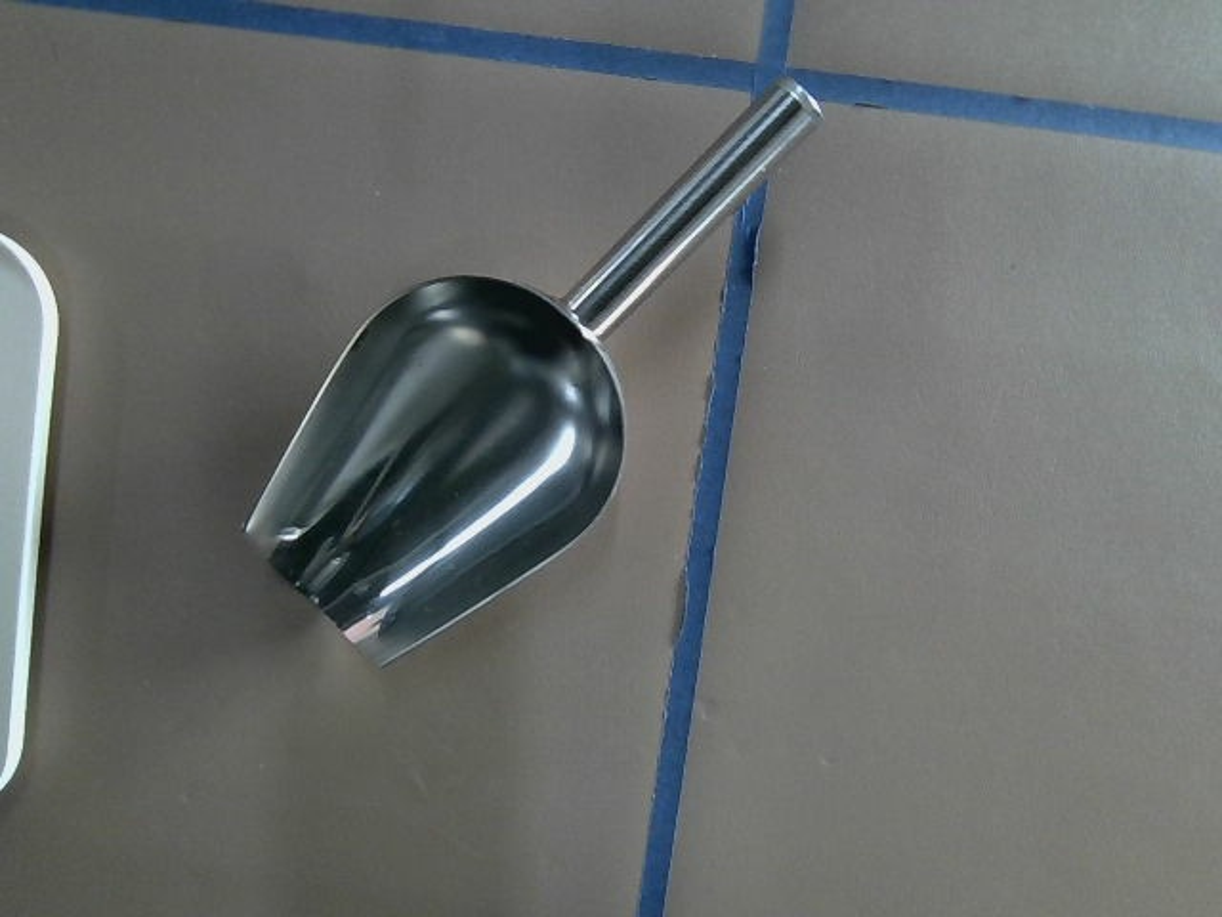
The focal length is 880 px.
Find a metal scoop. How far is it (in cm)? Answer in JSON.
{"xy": [455, 449], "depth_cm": 29.5}
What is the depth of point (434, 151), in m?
0.316
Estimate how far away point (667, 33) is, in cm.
31.1
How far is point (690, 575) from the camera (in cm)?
32.7
